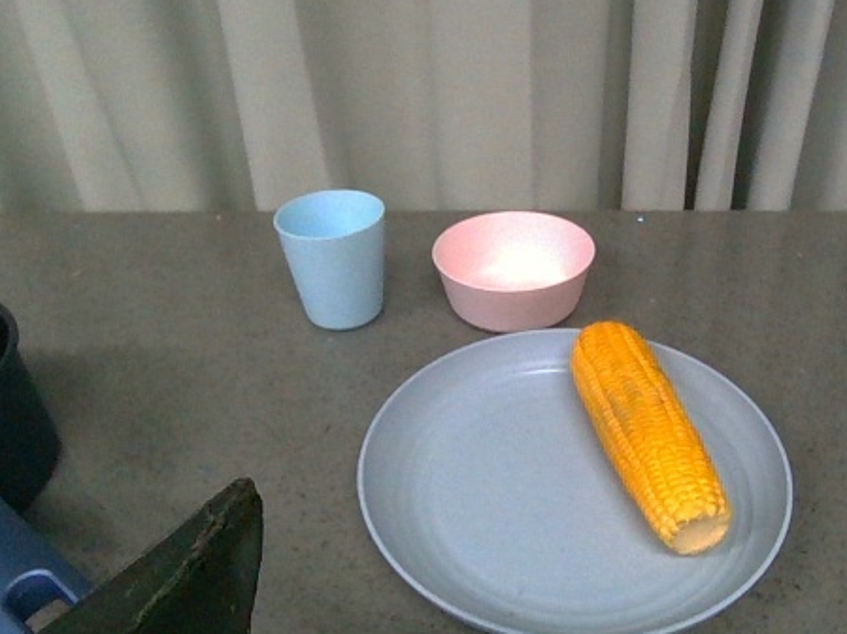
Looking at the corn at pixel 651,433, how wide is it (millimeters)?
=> I'd say 48mm.
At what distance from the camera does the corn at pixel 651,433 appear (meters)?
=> I'd estimate 0.384m.
